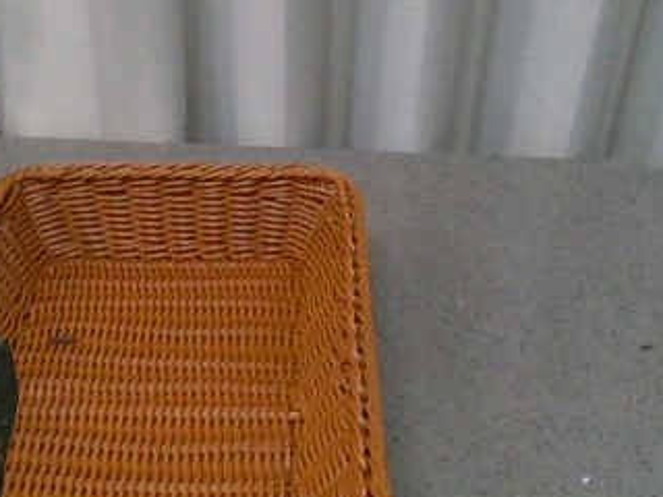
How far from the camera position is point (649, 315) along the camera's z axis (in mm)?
554

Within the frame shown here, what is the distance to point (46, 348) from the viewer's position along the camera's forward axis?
483 mm

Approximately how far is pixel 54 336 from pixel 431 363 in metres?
0.23

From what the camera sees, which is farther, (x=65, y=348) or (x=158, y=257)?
(x=158, y=257)

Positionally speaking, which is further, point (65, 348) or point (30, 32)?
point (30, 32)

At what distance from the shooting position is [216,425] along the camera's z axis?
0.44 metres

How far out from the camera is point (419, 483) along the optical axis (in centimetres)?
43.2

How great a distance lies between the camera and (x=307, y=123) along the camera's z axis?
2.414ft

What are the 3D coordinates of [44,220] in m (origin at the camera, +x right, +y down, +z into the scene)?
(-0.194, -0.019, 0.545)

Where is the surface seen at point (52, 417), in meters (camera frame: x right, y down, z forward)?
(-0.149, 0.090, 0.439)

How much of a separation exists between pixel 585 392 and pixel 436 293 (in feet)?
0.38

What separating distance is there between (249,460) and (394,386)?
0.10 meters

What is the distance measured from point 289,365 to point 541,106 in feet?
1.19

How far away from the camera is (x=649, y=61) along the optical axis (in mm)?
712

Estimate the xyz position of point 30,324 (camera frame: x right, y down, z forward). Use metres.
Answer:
(-0.185, 0.046, 0.501)

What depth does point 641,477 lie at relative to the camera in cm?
44.7

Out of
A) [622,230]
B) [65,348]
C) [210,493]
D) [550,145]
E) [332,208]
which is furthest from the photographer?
[550,145]

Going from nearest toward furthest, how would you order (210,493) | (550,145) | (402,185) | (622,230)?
(210,493) < (622,230) < (402,185) < (550,145)

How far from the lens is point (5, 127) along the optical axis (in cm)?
73.0

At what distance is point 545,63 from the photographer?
0.69 meters

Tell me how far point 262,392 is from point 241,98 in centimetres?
33.1

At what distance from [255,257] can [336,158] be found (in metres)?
0.19
